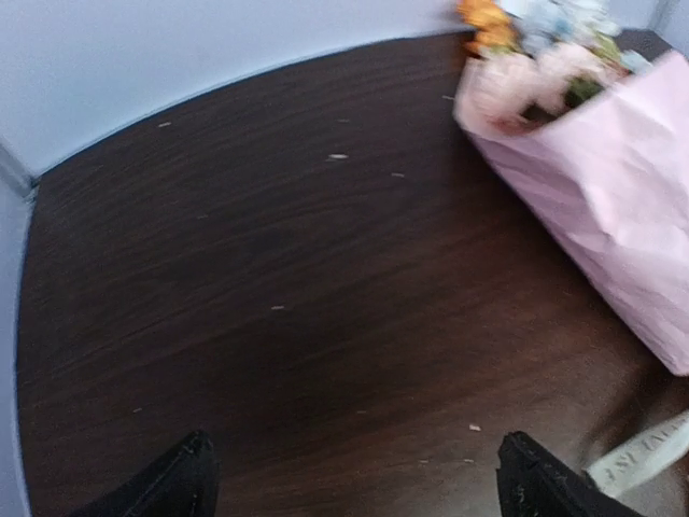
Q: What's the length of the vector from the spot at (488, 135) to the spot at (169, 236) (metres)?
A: 0.257 m
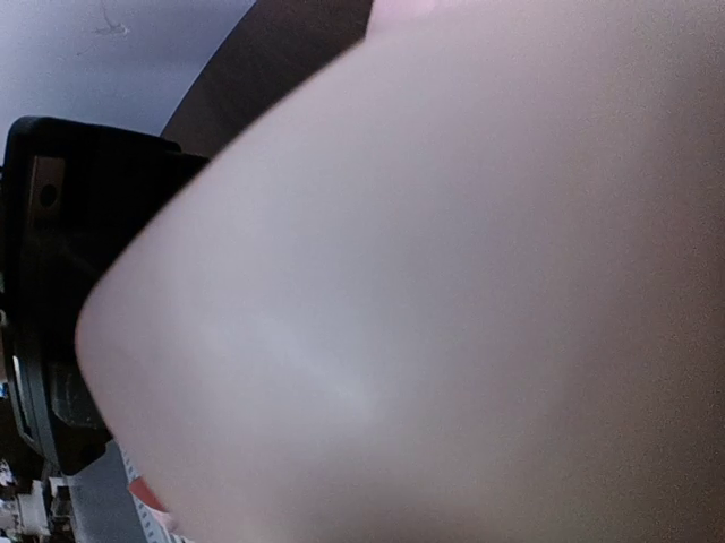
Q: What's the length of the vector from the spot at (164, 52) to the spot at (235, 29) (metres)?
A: 0.118 m
